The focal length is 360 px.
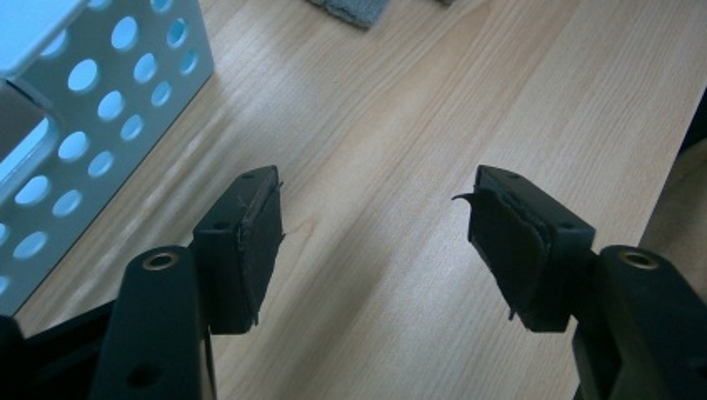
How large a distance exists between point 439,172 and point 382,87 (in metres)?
0.05

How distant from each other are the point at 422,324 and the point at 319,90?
0.349 feet

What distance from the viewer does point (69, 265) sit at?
12.6cm

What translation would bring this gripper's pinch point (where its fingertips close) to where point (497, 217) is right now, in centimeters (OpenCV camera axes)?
(3.2, 0.9, -1.6)

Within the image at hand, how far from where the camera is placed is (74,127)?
0.10 meters

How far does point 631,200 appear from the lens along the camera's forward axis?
170 mm

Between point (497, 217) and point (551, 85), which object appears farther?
point (551, 85)

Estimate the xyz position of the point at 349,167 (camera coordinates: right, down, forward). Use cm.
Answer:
(-0.2, -1.4, 15.2)

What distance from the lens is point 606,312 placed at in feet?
0.21

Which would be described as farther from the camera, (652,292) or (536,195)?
(536,195)

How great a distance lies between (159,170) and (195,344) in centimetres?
10.5

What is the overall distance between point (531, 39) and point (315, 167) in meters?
0.13

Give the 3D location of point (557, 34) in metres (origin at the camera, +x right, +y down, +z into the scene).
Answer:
(0.106, -0.087, 0.187)

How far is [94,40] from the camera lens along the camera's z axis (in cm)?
8.5

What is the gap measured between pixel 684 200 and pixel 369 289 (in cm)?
17.7

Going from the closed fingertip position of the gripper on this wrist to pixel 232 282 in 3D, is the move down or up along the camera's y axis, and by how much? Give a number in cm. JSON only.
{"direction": "down", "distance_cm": 2.2}

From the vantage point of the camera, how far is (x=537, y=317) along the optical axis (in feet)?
0.26

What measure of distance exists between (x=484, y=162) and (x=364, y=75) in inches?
2.62

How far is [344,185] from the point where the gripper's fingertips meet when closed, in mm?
43

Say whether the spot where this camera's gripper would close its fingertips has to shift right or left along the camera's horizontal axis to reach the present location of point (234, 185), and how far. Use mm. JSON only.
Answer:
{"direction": "left", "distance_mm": 35}

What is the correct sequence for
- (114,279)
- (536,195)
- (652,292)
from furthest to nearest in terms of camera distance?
(114,279) > (536,195) > (652,292)

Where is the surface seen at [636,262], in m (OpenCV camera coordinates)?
(0.055, 0.012, 0.070)

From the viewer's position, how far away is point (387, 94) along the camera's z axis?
0.16m

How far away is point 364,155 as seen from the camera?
6.06 inches

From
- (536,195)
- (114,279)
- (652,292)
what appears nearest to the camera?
(652,292)

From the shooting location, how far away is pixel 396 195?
15.2 cm

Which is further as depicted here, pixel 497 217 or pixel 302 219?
pixel 302 219
